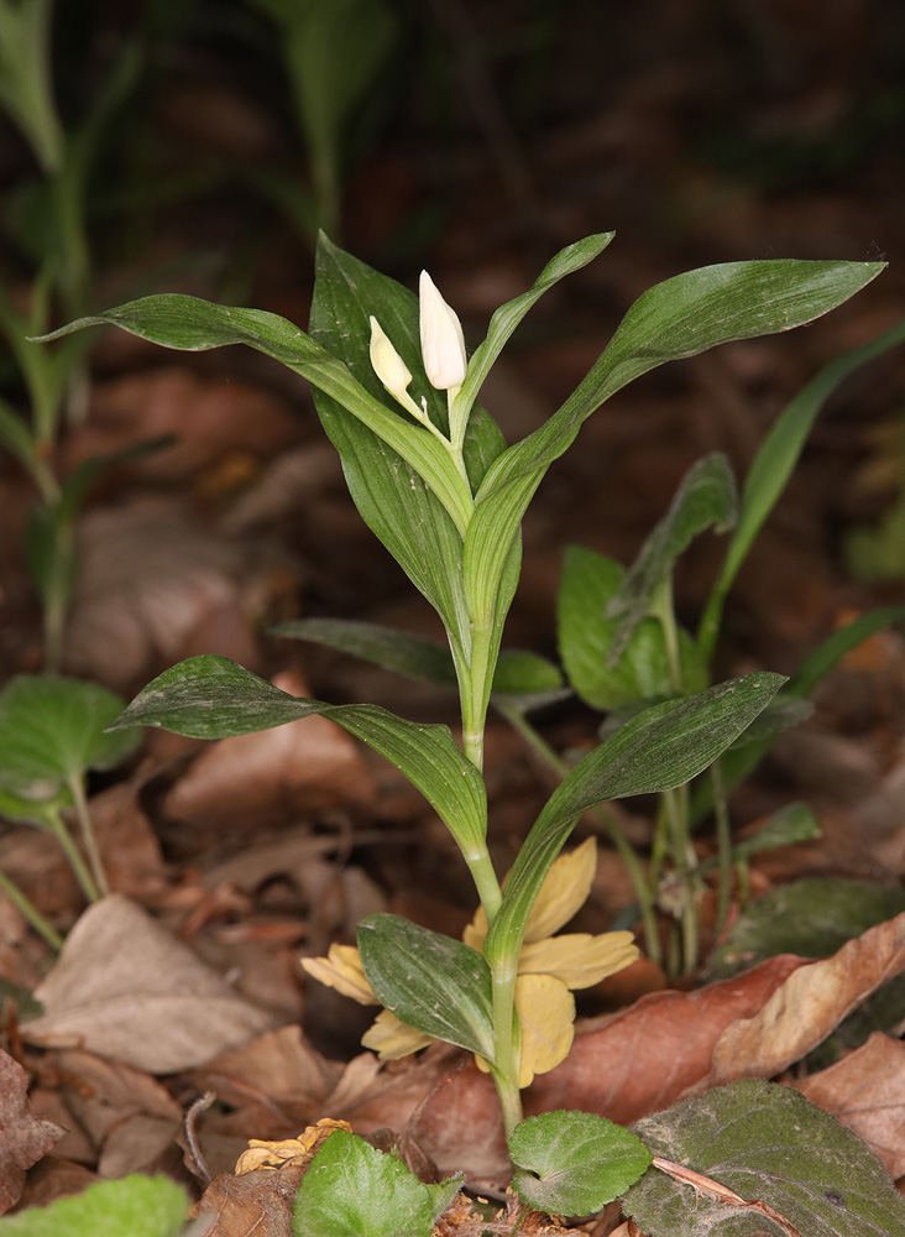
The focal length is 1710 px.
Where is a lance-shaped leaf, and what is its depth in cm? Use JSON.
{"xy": [302, 360], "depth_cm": 29.5}
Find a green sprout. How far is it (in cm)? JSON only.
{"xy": [469, 589], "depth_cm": 31.3}
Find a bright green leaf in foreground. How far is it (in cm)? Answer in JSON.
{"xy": [265, 706], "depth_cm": 29.0}
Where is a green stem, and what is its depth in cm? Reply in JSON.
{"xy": [605, 821], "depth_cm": 38.9}
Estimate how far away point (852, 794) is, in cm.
49.6
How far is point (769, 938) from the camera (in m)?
0.38
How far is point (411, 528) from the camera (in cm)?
32.6
